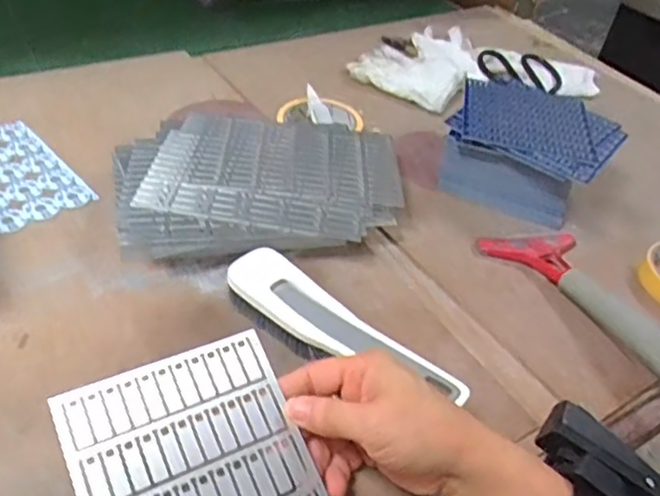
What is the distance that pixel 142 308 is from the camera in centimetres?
47.6

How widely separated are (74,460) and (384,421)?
164 millimetres

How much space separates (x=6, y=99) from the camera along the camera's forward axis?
0.674 m

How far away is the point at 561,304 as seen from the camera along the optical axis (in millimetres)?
535

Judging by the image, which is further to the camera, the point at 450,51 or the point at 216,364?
the point at 450,51

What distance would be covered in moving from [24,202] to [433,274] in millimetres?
367

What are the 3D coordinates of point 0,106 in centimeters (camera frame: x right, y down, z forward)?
(-35.3, -15.1, 66.3)

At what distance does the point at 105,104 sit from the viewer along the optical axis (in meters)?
0.694

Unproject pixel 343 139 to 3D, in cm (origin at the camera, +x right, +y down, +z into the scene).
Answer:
(1.4, -11.0, 63.6)

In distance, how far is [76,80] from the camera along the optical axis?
725 mm

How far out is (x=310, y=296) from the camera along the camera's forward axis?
465 mm

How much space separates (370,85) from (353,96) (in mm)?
28

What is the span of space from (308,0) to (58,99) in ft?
1.611

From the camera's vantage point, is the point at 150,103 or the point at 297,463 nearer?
the point at 297,463

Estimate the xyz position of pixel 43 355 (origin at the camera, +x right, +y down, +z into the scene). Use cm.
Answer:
(-19.9, 7.4, 43.0)

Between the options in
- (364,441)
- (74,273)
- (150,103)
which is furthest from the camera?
(150,103)

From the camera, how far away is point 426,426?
1.109ft

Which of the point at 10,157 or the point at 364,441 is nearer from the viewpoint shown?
the point at 364,441

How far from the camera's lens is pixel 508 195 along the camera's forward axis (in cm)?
62.1

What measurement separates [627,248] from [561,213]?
0.226 ft

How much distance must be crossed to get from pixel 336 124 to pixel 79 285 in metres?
0.318

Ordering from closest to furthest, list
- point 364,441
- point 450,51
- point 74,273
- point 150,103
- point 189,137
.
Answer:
point 364,441 → point 74,273 → point 189,137 → point 150,103 → point 450,51

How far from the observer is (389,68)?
2.698 ft
